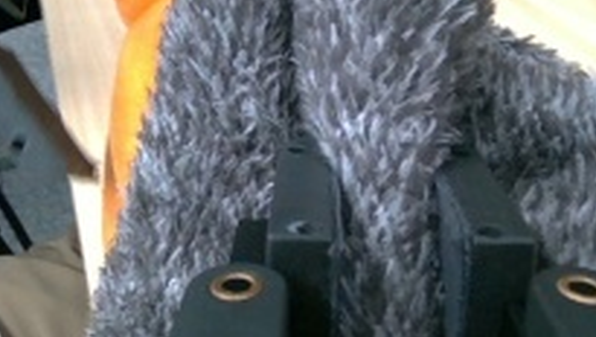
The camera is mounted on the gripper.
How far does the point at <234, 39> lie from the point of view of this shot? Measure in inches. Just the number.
4.1
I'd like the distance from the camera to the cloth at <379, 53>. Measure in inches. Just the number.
3.5
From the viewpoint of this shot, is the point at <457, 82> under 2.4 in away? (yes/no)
no
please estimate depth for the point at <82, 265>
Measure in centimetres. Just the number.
38.8
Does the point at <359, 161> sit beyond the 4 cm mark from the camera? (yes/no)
yes
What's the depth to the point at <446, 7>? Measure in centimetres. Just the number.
9.0
